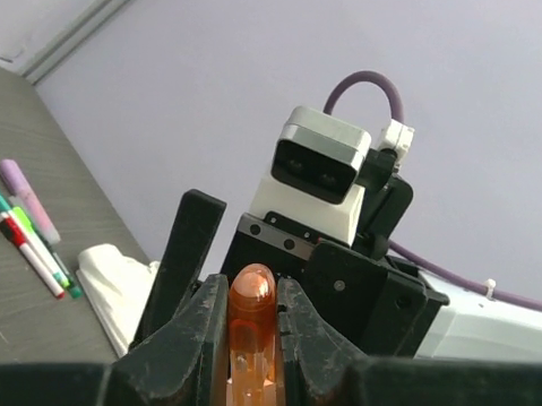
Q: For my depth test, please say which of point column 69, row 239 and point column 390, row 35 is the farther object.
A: My answer is point column 390, row 35.
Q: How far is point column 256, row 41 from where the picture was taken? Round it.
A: Approximately 32 inches.
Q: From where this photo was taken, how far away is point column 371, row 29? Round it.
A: 31 inches from the camera.
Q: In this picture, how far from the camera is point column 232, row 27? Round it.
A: About 32 inches from the camera.
